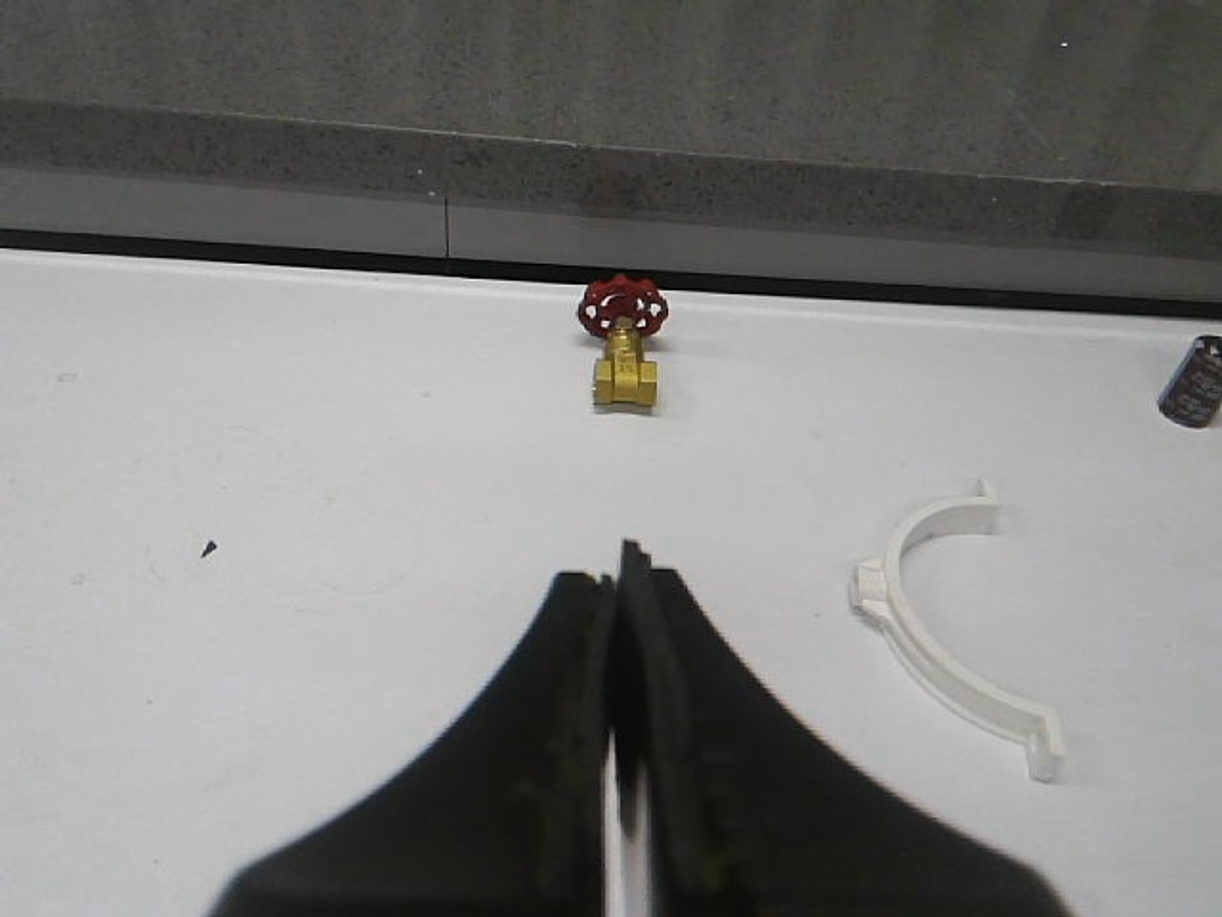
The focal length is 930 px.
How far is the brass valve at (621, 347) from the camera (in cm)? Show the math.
Real size ≈ 7.2 cm
Opposite edges: (619, 401), (624, 277)
Size in the image = √((624 − 619)² + (401 − 277)²) = 124 px
Depth = focal length × real size ÷ size in the image = 930 × 7.2 ÷ 124 = 54.0 cm
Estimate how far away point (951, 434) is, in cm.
52.0
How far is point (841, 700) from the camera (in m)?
0.39
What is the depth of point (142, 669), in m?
0.37
